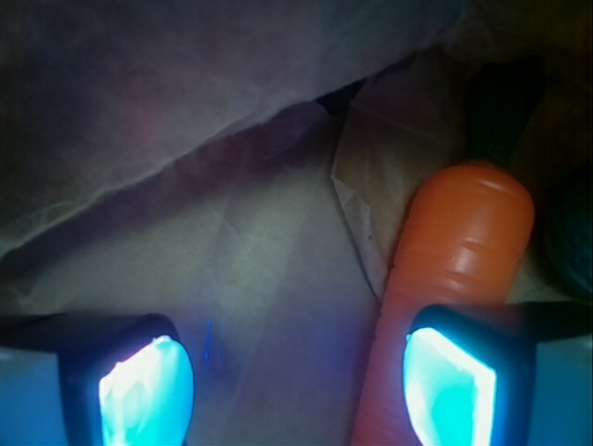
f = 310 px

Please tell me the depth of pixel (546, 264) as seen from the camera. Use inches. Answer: roughly 4 in
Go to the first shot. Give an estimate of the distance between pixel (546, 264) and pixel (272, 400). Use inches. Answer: roughly 4 in
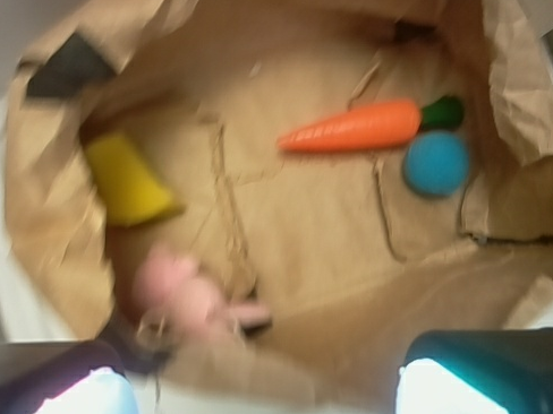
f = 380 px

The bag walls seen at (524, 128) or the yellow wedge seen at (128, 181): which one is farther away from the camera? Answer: the yellow wedge
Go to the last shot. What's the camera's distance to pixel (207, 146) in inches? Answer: roughly 10 in
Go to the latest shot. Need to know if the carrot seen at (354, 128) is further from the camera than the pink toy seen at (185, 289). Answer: yes
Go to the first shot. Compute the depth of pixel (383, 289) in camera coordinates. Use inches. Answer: roughly 3 in
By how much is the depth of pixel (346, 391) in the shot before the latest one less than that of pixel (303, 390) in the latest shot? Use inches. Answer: 2 in
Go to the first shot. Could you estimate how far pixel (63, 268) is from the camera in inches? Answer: roughly 3 in
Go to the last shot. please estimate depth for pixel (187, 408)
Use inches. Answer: roughly 9 in
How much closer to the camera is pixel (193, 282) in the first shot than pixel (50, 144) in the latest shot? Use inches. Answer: 2 in
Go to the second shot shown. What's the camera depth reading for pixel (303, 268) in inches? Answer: roughly 10 in
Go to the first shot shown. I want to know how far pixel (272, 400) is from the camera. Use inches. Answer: roughly 3 in
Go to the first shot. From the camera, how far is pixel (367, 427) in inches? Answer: roughly 3 in
